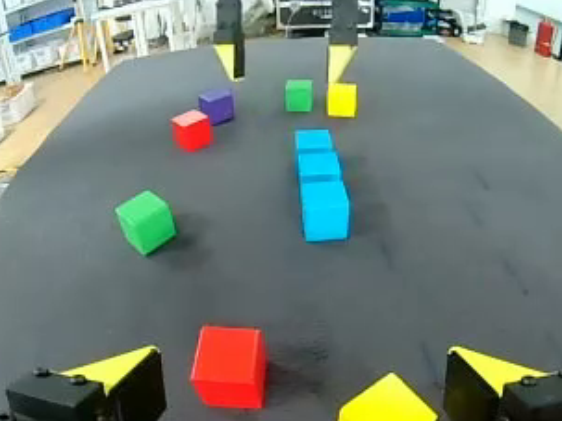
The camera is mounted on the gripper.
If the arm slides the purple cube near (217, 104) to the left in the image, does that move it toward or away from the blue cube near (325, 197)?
away from

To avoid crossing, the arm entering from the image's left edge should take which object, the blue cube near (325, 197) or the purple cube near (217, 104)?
the purple cube

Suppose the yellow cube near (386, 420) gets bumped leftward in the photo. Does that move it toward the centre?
yes

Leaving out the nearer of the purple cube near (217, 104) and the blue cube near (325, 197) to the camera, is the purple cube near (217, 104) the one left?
yes

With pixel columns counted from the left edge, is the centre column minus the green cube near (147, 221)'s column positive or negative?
positive

